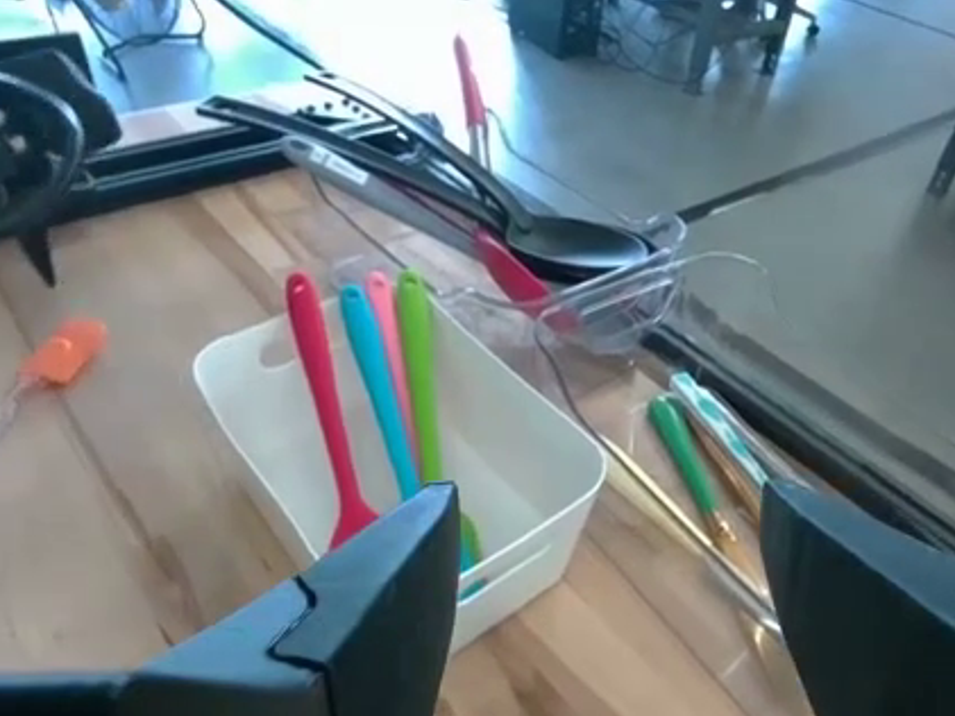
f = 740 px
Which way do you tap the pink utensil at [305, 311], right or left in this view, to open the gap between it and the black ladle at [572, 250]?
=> left
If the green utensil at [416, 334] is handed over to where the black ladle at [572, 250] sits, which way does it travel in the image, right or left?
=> right
